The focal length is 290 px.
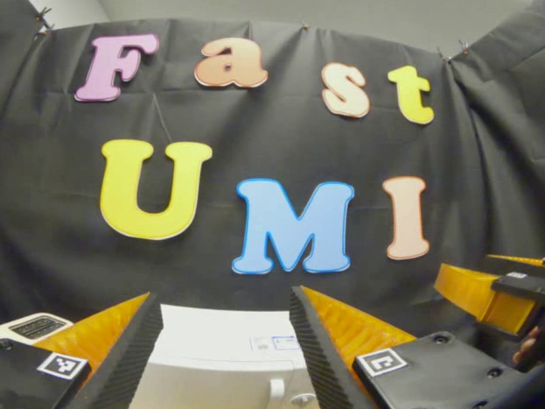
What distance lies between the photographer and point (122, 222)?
721mm

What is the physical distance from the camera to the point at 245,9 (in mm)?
1867

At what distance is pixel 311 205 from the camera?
852 millimetres

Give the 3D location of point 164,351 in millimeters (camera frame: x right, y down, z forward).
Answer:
(-170, 303, 405)

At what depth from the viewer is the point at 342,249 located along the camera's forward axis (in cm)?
85.6

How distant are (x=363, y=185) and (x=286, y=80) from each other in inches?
19.11

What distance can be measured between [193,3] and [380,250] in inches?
100.54

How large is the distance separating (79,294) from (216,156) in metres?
0.654

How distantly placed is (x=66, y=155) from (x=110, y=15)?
243.2 cm

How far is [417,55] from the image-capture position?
1055 mm

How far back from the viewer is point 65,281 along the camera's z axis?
2.125ft

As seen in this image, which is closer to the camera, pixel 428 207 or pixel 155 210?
pixel 155 210

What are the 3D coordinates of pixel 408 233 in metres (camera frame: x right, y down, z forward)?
(0.472, 0.125, 0.889)

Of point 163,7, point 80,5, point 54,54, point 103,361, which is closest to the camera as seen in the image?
point 103,361

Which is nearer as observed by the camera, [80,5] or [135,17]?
[80,5]

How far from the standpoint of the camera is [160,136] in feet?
2.625

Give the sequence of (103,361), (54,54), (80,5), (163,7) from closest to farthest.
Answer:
1. (103,361)
2. (54,54)
3. (80,5)
4. (163,7)

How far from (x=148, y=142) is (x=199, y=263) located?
1.479ft

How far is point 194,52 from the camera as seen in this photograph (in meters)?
0.865

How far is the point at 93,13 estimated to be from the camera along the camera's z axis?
157.4 centimetres

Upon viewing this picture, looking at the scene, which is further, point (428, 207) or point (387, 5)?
point (387, 5)

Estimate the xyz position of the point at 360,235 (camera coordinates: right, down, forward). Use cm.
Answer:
(28.5, 11.6, 86.5)

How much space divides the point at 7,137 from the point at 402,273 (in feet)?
4.913
